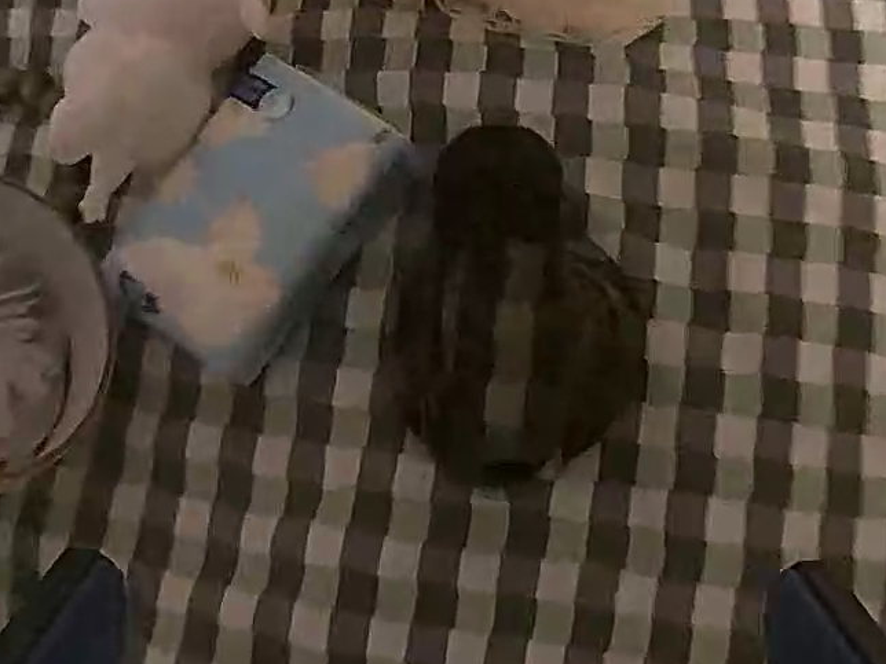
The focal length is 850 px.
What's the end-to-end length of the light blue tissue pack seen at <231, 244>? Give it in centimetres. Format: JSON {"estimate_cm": 6.7}
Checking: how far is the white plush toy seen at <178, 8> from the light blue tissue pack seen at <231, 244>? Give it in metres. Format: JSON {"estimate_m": 0.059}
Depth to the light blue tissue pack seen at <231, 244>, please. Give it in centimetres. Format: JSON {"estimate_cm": 18.1}
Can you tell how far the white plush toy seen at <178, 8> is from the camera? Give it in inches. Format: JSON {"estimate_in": 7.2}
